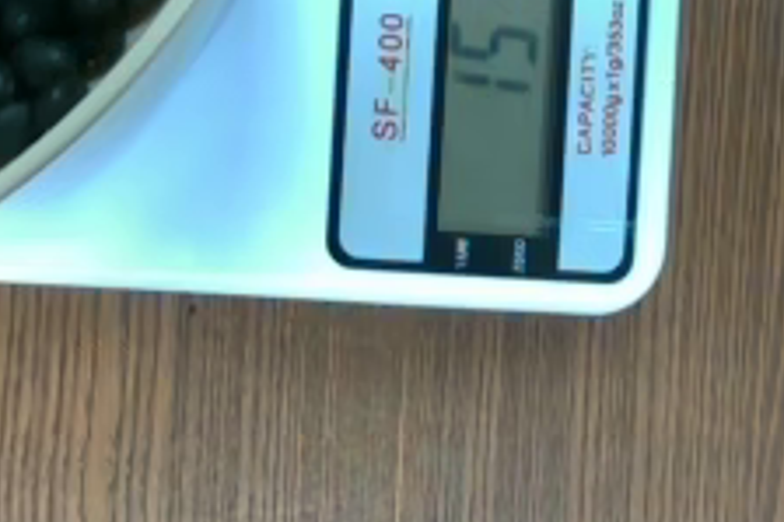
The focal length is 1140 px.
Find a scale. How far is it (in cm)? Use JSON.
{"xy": [397, 152], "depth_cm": 19.9}
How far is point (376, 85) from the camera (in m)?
0.20
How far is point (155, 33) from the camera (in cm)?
11.8
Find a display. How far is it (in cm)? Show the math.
Pixel: (498, 99)
Edge pixels: (446, 88), (554, 93)
Size in pixels = sqrt((554 - 446)**2 + (93 - 88)**2) = 108 px
Physical size ~ 2.0 cm
Distance = focal length * physical size / size in pixels = 1140 * 2.0 / 108 = 21.1 cm
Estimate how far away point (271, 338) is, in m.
0.22
